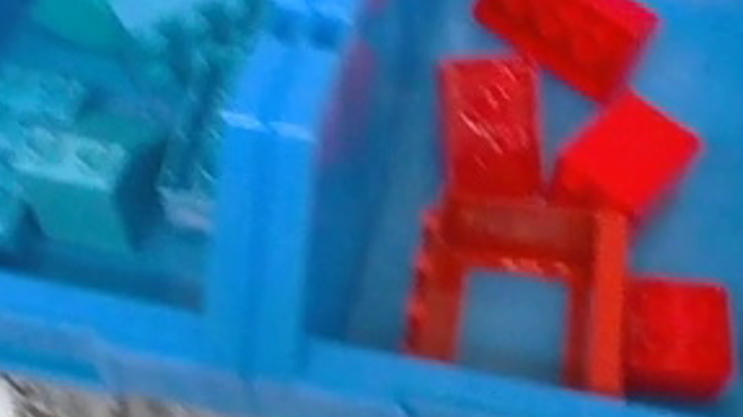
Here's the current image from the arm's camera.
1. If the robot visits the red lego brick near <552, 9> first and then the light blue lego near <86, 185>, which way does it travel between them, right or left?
Left
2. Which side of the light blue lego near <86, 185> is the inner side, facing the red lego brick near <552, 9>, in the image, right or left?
Right
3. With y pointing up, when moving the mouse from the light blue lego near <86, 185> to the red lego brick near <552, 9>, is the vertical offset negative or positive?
Positive
